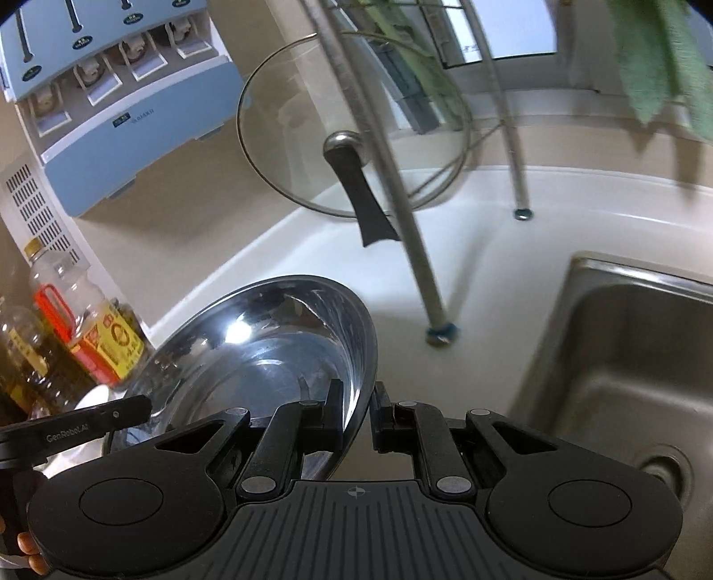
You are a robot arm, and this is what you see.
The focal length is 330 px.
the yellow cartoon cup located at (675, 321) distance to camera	Yellow cartoon cup not found.
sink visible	Yes.
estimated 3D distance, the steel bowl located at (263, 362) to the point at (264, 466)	0.145m.
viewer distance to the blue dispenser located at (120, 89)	0.283m.
